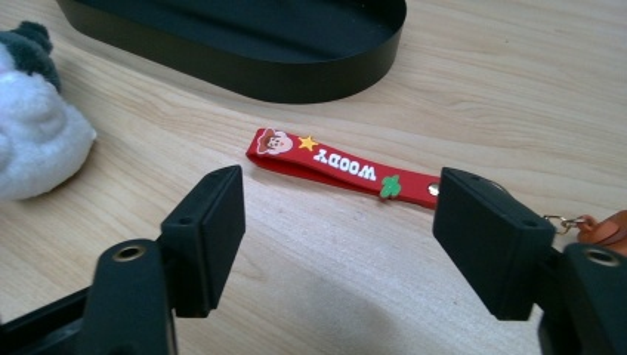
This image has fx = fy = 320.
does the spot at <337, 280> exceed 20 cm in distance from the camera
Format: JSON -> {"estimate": false}
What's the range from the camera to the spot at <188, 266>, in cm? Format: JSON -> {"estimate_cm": 6.7}
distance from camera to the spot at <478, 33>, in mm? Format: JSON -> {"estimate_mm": 263}
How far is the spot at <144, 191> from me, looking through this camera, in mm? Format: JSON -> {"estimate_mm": 162}
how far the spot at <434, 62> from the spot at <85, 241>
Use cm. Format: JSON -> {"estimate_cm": 24.2}
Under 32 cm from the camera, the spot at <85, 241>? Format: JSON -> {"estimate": true}
